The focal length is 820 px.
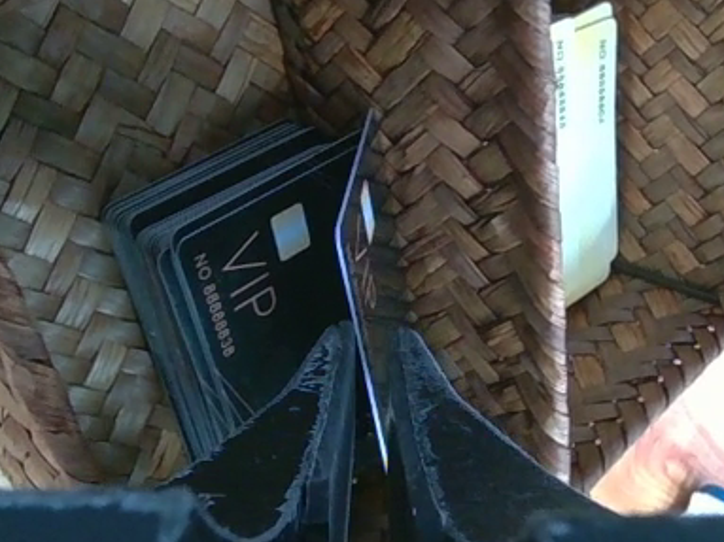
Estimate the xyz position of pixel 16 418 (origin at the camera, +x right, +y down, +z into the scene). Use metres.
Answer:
(-0.049, 0.021, 0.117)

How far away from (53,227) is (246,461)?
4.08 inches

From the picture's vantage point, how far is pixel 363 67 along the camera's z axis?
0.569ft

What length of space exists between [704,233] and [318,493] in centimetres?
19.7

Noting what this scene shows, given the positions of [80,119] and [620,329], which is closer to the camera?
[80,119]

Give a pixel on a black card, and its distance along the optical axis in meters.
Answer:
(363,214), 0.176 meters

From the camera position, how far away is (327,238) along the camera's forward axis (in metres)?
0.184

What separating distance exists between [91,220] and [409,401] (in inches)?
3.89

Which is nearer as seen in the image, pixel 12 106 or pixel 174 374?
pixel 12 106

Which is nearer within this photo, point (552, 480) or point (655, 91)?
point (552, 480)

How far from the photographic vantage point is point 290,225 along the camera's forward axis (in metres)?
0.175

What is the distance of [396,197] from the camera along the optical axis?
0.189 metres

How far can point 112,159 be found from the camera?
17.4 cm

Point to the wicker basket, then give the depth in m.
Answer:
(16,355), 0.092 m

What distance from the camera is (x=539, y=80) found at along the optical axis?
0.457 ft

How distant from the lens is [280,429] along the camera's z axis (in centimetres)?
9.5

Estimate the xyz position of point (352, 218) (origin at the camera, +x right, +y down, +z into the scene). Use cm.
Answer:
(-0.2, -1.1, 16.7)

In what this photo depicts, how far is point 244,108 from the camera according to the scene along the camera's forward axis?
0.192 m

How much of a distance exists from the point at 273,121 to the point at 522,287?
74 mm
